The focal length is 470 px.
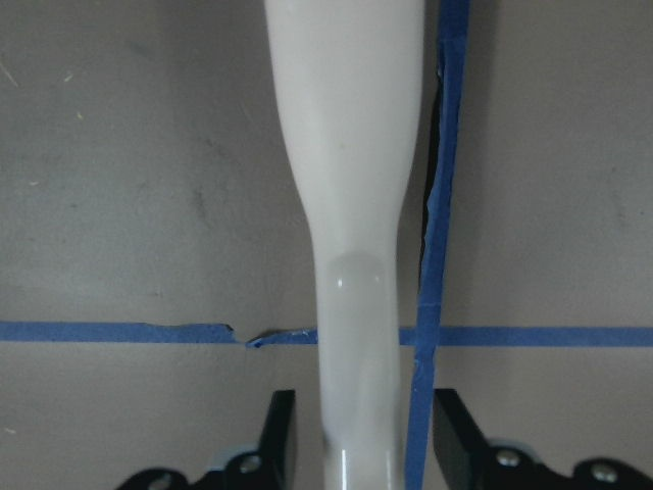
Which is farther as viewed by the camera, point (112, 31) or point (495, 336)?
point (495, 336)

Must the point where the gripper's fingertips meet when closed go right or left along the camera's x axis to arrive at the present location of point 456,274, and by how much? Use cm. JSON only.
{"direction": "right", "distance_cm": 4.0}

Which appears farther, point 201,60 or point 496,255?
point 496,255

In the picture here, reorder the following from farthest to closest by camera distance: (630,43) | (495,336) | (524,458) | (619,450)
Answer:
(619,450), (495,336), (630,43), (524,458)

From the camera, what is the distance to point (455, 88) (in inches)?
6.54

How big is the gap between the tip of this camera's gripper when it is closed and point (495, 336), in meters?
0.076

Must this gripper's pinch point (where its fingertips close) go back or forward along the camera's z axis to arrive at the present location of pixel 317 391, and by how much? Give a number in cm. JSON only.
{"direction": "forward", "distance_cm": 5.7}

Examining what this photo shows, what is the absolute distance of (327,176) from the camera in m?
0.122

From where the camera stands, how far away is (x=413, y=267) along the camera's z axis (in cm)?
19.2

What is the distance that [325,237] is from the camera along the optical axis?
0.127 meters

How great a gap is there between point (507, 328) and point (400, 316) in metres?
0.046

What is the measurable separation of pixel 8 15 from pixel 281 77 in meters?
0.110

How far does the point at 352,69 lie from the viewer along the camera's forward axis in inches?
4.61

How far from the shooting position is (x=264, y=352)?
209 millimetres

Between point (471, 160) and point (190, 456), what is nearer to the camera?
point (471, 160)

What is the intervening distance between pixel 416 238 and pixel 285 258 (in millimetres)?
53

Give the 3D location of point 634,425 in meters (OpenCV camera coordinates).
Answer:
(0.143, 0.084, 0.221)

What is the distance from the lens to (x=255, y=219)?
0.186 m

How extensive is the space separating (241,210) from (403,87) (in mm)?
87

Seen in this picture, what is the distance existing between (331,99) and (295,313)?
10.7 centimetres

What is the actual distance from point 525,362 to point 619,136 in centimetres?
10.1

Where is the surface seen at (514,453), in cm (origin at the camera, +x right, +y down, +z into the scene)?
(4.4, 4.9, 11.1)

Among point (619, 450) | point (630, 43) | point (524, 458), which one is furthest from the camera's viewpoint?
point (619, 450)

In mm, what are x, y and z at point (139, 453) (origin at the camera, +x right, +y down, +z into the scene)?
(-93, 102, 233)

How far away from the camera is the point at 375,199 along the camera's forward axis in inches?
4.88

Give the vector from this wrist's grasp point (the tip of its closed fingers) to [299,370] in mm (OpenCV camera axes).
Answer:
(-25, -2, 52)

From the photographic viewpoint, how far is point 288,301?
0.655ft
